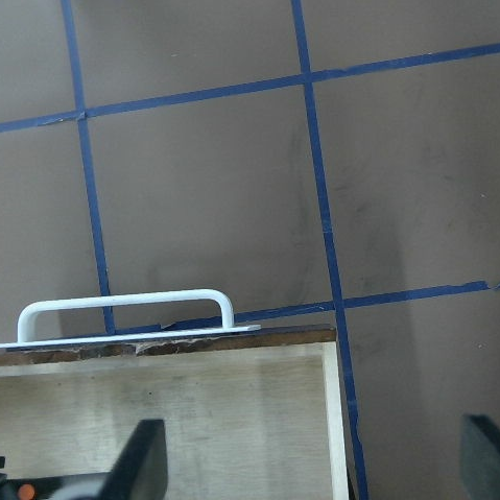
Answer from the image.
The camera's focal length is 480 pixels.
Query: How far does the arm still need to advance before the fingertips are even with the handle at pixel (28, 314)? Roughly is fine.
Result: about 0.22 meters
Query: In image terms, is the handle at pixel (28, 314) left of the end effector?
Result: yep
